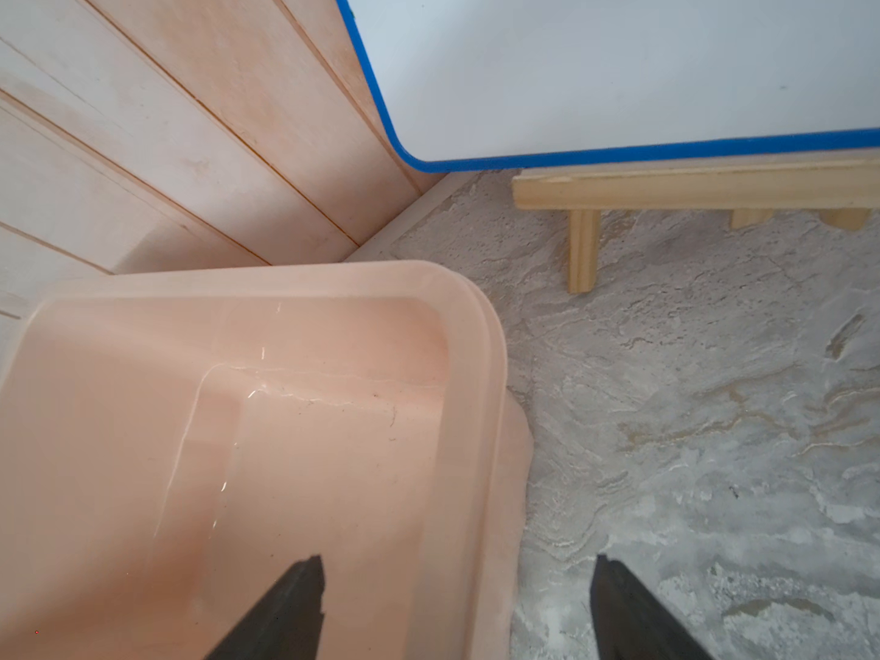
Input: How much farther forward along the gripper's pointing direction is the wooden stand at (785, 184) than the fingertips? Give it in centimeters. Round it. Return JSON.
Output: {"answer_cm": 9}
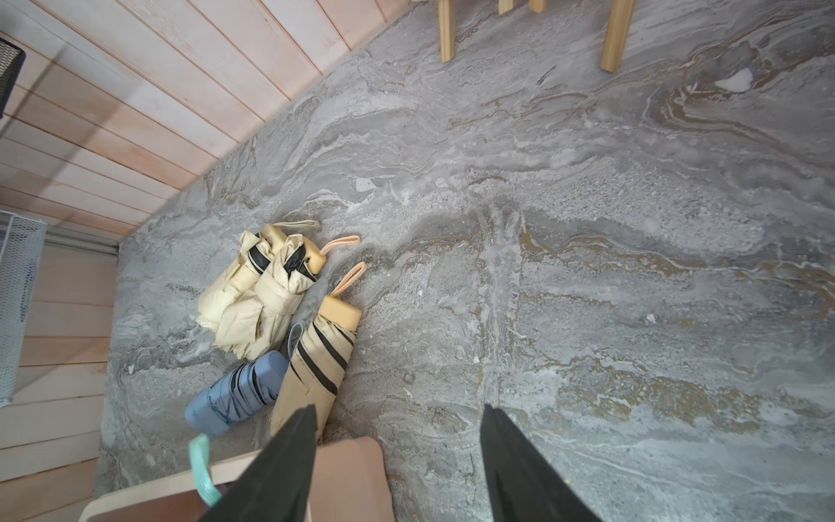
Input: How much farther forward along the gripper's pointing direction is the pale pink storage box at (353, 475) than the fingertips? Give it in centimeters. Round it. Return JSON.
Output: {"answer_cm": 9}
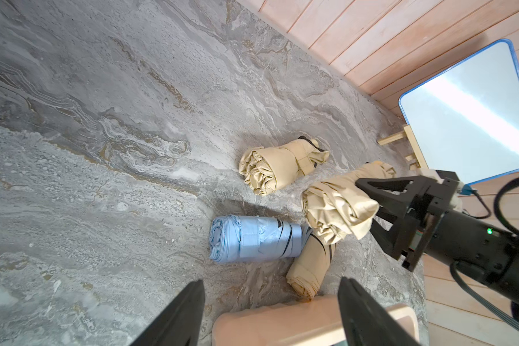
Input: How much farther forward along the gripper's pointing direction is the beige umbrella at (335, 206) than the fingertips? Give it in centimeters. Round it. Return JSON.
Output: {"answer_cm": 12}
